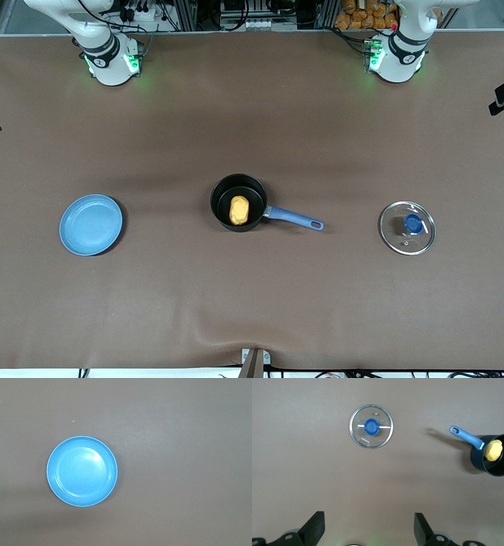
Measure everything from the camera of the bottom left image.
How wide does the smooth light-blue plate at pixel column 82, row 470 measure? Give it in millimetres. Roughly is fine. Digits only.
198

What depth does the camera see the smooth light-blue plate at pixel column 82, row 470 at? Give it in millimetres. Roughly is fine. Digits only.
599

